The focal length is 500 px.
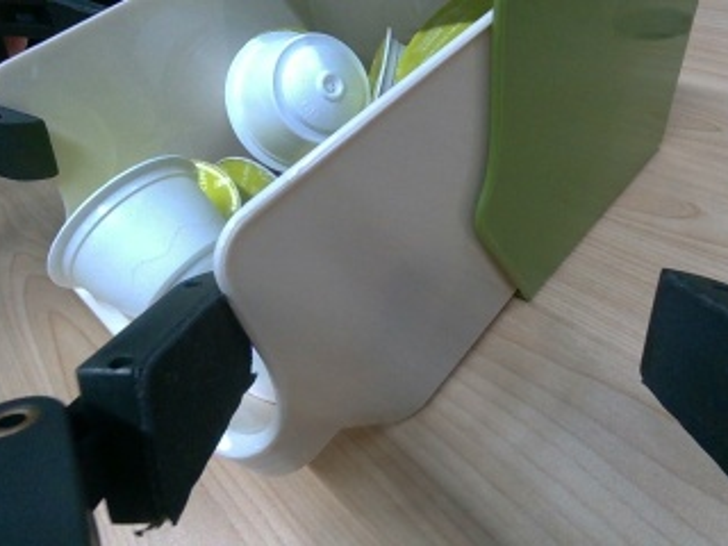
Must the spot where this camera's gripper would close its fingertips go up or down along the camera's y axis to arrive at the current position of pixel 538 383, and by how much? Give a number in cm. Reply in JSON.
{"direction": "down", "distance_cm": 3.2}

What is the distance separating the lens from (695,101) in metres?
0.250

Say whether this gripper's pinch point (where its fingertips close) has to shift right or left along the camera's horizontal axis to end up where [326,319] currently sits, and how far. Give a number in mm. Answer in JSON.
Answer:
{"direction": "left", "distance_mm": 24}

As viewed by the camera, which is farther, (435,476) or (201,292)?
(435,476)

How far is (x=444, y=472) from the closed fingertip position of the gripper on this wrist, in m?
0.074

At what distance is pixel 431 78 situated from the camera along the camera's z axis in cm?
8.7

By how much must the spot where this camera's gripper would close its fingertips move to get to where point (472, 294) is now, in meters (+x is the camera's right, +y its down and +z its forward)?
(0.019, 0.001, 0.047)

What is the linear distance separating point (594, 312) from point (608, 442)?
0.051 m

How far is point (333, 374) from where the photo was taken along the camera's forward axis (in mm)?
109

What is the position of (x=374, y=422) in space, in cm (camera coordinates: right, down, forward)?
(0.3, 4.7, 15.5)

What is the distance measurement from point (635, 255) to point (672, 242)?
1.7 centimetres

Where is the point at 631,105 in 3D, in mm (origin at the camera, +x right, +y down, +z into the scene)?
(101, -63, 179)

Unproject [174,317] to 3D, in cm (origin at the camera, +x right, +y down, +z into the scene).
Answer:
(-2.6, 0.6, 6.9)

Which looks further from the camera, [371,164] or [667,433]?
[667,433]

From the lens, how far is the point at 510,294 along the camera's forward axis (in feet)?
0.597

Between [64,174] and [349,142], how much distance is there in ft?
0.465

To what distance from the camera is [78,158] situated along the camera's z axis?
17.8 cm

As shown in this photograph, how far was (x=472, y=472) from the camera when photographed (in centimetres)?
15.5

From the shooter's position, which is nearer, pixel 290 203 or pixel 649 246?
pixel 290 203

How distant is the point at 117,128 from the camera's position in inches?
7.14

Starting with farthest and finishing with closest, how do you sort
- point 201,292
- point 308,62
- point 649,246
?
point 649,246 → point 308,62 → point 201,292

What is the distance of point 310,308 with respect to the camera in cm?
9.2

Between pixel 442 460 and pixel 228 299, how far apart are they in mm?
109

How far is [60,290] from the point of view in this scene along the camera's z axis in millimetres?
262

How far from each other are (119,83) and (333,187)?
13.4 cm

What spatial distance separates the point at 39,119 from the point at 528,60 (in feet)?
0.481

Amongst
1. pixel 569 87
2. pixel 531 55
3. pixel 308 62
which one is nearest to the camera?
pixel 531 55
